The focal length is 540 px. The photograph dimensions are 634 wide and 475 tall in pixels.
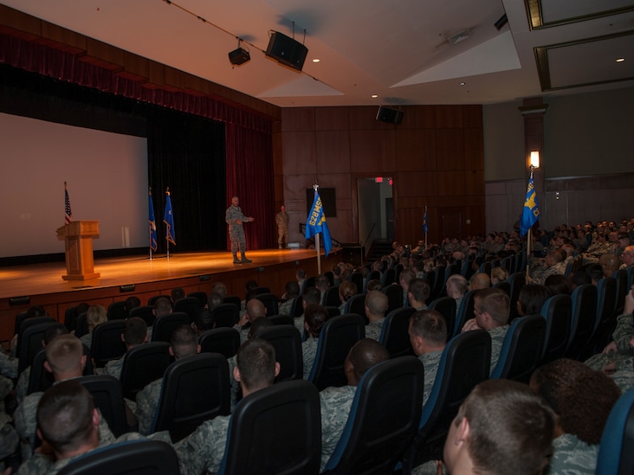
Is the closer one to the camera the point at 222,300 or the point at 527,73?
the point at 222,300

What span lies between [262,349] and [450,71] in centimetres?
1376

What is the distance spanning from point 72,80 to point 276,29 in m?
4.10

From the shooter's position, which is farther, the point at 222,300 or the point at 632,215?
the point at 632,215

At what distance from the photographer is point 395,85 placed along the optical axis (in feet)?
50.4

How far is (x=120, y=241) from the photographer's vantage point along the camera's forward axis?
48.7ft

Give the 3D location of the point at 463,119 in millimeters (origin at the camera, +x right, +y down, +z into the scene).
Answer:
(5102, -4094, 18664)

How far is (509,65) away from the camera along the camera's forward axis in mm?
13811

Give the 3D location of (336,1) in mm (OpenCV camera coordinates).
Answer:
(344, -4178, 9465)

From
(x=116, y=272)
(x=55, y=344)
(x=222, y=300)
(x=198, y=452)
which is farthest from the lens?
(x=116, y=272)

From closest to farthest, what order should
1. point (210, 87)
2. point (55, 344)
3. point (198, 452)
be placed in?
point (198, 452), point (55, 344), point (210, 87)

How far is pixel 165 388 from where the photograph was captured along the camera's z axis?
8.50 ft

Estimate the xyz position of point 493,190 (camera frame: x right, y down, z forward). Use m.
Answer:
(6.17, -1.64, 18.82)

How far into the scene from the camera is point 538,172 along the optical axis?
59.0 ft

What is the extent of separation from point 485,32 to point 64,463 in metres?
13.6

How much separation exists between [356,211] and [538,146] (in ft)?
21.0

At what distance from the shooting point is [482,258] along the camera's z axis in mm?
9649

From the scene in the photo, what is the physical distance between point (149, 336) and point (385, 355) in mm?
2859

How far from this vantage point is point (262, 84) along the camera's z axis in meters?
15.0

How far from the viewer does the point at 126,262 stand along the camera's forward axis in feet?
42.3

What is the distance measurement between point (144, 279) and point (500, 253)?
6.25m

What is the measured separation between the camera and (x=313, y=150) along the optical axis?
17922 millimetres
